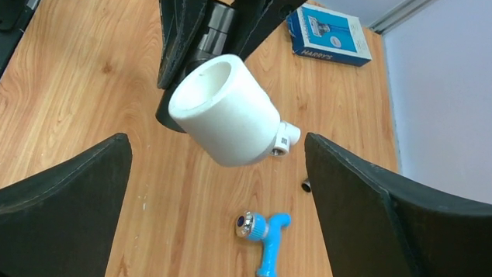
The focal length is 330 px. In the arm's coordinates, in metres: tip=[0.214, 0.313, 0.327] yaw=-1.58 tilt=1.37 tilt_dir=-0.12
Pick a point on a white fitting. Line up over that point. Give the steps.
White fitting: pixel (223, 110)
Going straight down, the gripper lands at: (207, 144)
Gap right in the image ≈ -0.012 m, ignoring height (the point only appears right of the landing spot because of the viewpoint)
Gap up in the image ≈ -0.001 m
Image right, in the arm's axes = (cos(yaw), sin(yaw)) = (cos(-1.58), sin(-1.58)) = (-0.009, -1.000)
Image up, in the arm's axes = (-sin(yaw), cos(yaw)) = (1.000, -0.009)
Move = gap right · image right + gap up · image up = -0.012 · (-0.009, -1.000) + (-0.001) · (1.000, -0.009) = (-0.001, 0.012) m
Goal = tip + move = (0.214, 0.313) + (-0.001, 0.012) = (0.213, 0.325) m
Length of the move = √((-0.001)² + 0.012²) = 0.012 m
Lined up before moving (within 0.02 m)? 0.012 < 0.02, so yes
